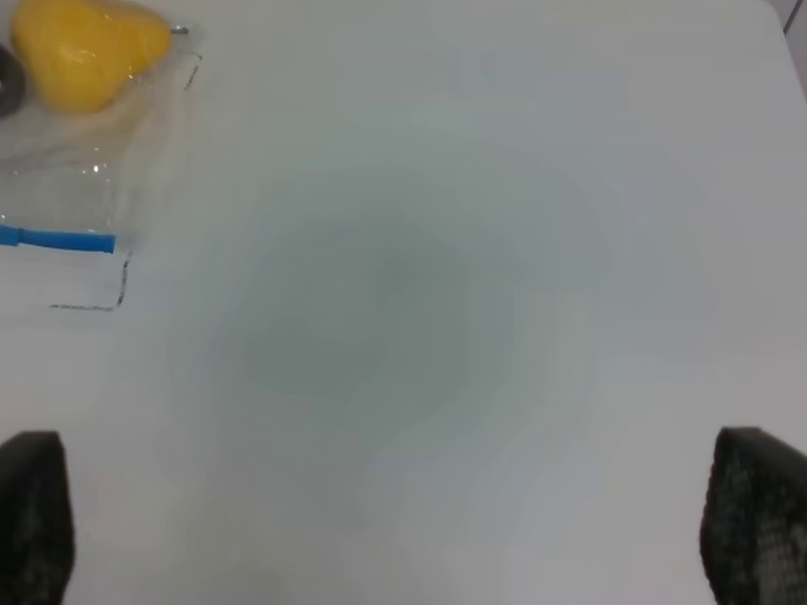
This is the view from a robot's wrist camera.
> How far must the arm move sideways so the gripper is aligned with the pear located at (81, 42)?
For the pear located at (81, 42): 0.150m left.
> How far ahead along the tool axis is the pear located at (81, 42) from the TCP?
Roughly 0.408m.
